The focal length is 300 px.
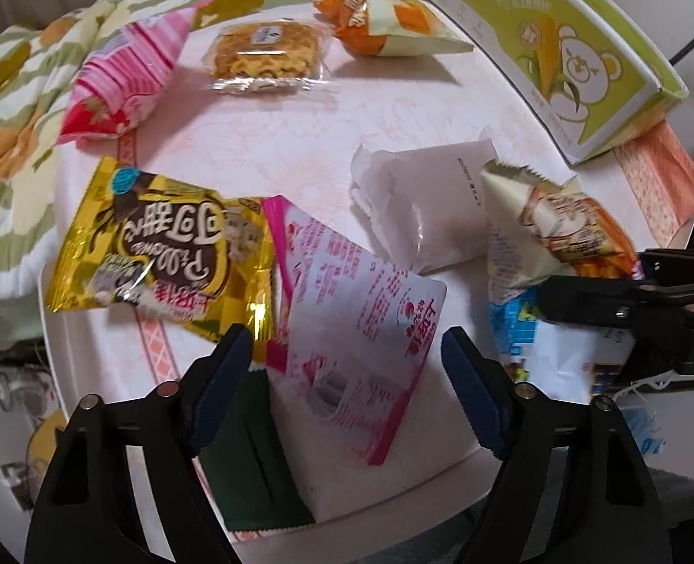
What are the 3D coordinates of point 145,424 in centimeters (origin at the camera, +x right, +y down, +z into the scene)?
(-5.1, 3.8, 5.9)

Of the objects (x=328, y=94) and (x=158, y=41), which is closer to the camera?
(x=158, y=41)

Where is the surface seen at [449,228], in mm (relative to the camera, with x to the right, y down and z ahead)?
(54, -28, 152)

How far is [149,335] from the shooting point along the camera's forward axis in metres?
0.150

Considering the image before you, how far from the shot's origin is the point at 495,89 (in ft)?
0.726

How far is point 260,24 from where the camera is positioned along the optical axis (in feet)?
0.584

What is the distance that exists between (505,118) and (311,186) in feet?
0.612

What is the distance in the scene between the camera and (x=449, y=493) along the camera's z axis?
142mm

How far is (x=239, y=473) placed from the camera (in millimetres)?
135

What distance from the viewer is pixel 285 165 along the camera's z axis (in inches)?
7.09

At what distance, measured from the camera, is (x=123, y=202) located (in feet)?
0.384

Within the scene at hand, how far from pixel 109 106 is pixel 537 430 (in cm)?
23.6

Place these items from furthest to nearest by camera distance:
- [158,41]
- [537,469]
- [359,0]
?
[359,0]
[158,41]
[537,469]

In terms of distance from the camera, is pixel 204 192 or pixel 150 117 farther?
pixel 150 117

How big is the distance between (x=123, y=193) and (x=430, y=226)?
0.162 m

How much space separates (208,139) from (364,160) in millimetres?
111

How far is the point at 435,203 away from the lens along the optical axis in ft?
0.501

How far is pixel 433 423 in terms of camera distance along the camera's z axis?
0.158 meters

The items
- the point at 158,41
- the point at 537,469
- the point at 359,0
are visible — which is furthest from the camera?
the point at 359,0

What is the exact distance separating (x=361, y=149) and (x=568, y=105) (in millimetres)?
196

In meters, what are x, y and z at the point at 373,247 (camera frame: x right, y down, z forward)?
(0.016, -0.020, 0.176)

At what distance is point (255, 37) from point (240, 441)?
27.7 centimetres
